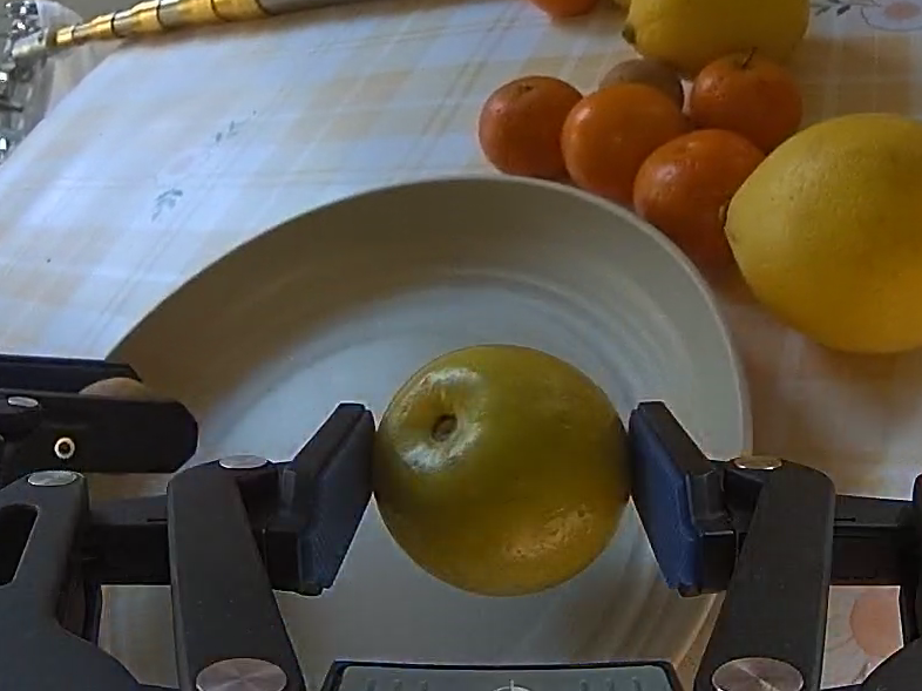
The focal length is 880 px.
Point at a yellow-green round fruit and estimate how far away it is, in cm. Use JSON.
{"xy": [499, 454], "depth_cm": 12.2}
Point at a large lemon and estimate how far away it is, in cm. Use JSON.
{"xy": [858, 231], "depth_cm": 17.1}
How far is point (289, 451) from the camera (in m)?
0.238
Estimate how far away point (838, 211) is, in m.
0.175
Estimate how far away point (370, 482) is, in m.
0.132
